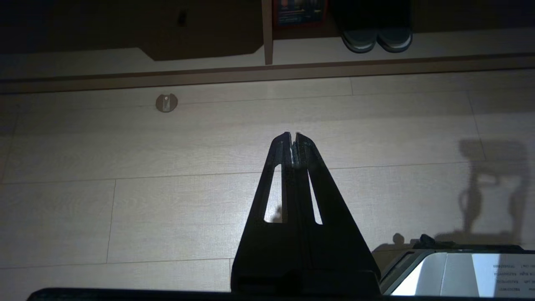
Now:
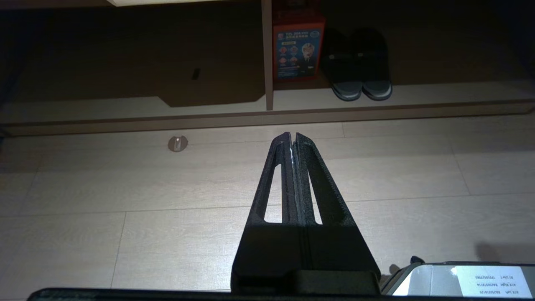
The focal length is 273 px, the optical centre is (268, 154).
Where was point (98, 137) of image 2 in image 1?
[77, 96]
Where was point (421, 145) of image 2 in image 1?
[438, 105]
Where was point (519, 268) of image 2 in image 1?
out of view
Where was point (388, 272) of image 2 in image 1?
[391, 242]
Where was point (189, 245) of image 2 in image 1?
[185, 214]
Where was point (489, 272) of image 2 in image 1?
[508, 261]
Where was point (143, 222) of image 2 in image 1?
[135, 190]
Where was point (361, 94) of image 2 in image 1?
[375, 45]
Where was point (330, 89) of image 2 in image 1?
[339, 38]
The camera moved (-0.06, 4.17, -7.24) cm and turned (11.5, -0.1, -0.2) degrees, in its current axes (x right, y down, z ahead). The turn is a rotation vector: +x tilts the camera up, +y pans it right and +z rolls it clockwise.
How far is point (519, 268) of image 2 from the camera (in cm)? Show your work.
Match in image 1: out of view, so can't triangulate
Depth ≈ 41.4 cm
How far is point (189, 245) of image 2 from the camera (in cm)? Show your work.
Match in image 1: (185, 214)
Lens distortion: small
Without the rotation = (185, 214) rotated by (-11.5, 0.1, 0.2) degrees = (180, 275)
Shift in y = 275 - 245 = 30 px
Pixels from centre = 275 - 154 = 121 px
Depth = (focal length * move down - pixels from centre * move ahead) / shift = (273 * 4.17 - 121 * (-7.24)) / 30 = (1138.41 - (-876.04)) / 30 = 2014.45 / 30 = 67.1 cm
